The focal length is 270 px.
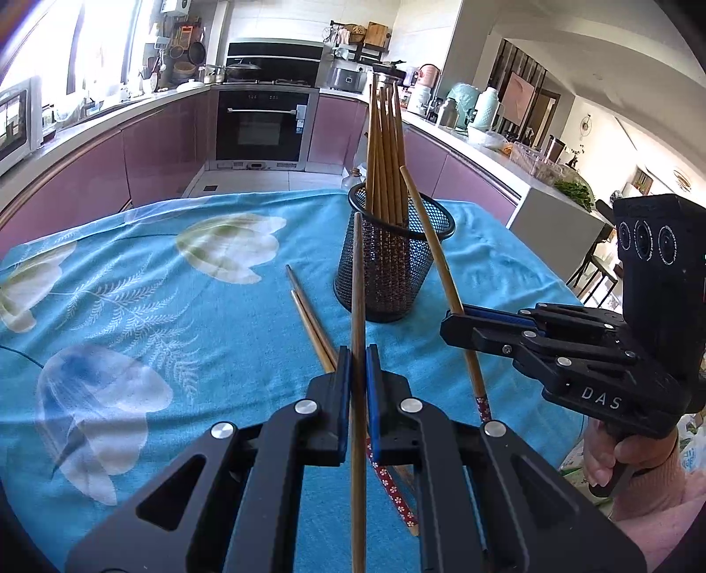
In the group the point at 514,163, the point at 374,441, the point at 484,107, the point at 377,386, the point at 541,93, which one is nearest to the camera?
the point at 374,441

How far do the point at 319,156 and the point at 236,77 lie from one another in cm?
109.1

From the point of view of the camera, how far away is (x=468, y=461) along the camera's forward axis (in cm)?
6.3

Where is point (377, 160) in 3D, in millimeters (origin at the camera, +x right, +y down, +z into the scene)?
(19, -110, 222)

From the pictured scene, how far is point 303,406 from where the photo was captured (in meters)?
0.079

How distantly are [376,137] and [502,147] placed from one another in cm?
102.7

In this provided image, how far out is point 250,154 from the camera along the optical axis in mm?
2048

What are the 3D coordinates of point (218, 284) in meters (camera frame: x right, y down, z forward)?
(-0.128, 0.000, 0.232)

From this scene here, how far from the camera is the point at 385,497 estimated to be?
13.3 cm

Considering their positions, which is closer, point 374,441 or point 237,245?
point 374,441

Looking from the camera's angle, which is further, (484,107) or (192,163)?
(192,163)

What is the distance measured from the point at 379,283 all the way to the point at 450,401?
11.4 cm

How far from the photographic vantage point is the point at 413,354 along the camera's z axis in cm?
22.4

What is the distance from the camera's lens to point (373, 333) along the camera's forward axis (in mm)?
233

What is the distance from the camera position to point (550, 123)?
9.694ft

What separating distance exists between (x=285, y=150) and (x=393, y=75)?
43.90 inches

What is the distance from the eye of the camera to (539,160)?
27.49 inches
